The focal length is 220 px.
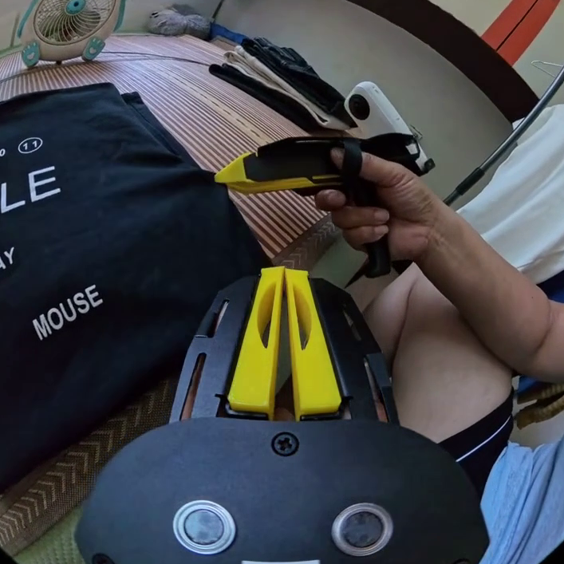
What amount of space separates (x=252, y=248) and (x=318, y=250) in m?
0.116

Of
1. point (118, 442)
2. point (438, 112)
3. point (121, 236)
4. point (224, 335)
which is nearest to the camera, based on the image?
point (224, 335)

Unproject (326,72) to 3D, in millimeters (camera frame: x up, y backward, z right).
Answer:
(1444, -1135, 320)

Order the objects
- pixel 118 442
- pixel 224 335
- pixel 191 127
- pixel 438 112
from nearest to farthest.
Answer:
1. pixel 224 335
2. pixel 118 442
3. pixel 191 127
4. pixel 438 112

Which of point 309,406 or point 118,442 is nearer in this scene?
point 309,406

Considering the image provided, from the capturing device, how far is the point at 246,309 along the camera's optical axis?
95 mm

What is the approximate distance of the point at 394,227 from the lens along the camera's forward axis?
0.616 ft

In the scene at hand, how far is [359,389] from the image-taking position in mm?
66

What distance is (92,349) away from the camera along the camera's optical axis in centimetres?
11.6

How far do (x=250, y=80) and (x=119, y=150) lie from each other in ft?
1.862

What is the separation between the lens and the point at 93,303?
0.127 metres

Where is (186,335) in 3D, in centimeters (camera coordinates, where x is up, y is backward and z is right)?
(-3.9, -15.4, -7.0)

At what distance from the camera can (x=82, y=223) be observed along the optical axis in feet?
0.471

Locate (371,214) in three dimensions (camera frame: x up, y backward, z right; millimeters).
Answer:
(57, -177, 76)

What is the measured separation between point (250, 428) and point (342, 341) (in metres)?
0.047

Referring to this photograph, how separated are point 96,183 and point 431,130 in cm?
173.3

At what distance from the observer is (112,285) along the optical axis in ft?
0.455

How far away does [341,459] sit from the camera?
4.4 cm

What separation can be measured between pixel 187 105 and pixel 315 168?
15.00 inches

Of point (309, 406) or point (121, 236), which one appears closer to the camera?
point (309, 406)

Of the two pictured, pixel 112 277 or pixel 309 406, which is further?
pixel 112 277

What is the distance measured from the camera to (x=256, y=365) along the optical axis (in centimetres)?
7.4

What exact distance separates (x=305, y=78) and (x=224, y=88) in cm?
22.9
